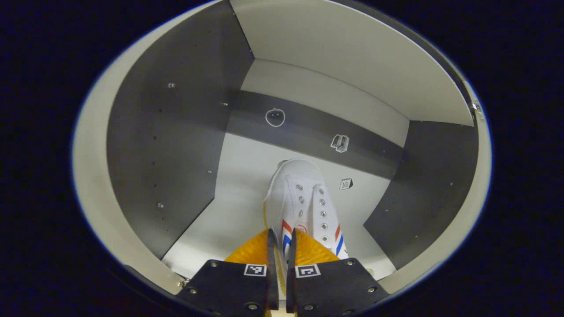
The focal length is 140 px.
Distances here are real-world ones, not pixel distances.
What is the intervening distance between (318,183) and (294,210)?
5.5 centimetres

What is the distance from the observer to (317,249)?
8.7 centimetres

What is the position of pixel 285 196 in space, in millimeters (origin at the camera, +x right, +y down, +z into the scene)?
(3, 48, 156)

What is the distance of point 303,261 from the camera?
0.238 feet

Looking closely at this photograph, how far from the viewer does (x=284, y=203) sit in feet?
0.495

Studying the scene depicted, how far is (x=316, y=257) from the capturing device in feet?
0.248

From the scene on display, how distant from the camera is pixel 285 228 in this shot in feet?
0.428

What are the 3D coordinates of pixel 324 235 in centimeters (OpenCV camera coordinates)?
(4.7, 9.5, 13.0)

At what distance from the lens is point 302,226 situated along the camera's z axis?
5.47 inches

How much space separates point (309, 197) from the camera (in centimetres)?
16.3

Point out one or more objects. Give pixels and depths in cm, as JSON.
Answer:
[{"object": "white shoe", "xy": [299, 202], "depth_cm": 15.5}]

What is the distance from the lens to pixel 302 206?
6.04 inches

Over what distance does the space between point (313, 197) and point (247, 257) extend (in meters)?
0.111
